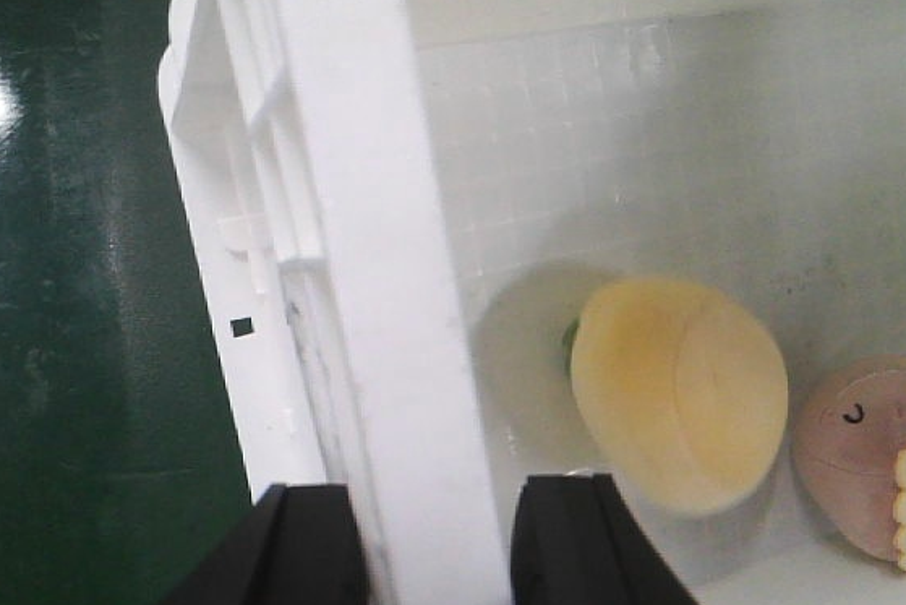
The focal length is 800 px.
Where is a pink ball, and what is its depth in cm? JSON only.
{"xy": [888, 406], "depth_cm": 32.9}
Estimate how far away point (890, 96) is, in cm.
40.1
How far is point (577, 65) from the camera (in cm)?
33.8
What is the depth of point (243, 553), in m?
0.09
